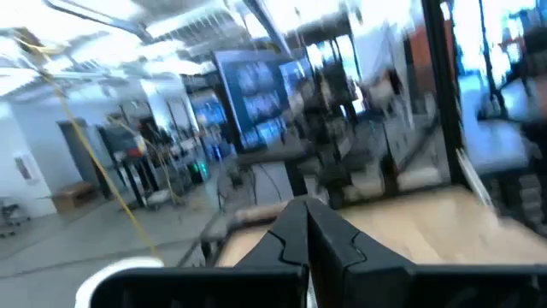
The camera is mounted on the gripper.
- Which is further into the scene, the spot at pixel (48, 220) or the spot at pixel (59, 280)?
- Ranking the spot at pixel (48, 220) and the spot at pixel (59, 280) by depth, the farther comes out as the spot at pixel (48, 220).
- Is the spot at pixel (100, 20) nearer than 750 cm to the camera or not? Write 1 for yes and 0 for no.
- 1
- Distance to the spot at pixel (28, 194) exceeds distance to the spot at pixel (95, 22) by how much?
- The spot at pixel (28, 194) is more remote from the camera than the spot at pixel (95, 22) by 141 cm.
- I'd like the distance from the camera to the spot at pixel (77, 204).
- The scene depth at the spot at pixel (77, 204) is 493 cm.
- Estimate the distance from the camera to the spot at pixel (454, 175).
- Along the camera's viewing axis, the spot at pixel (454, 175) is 81 cm out.
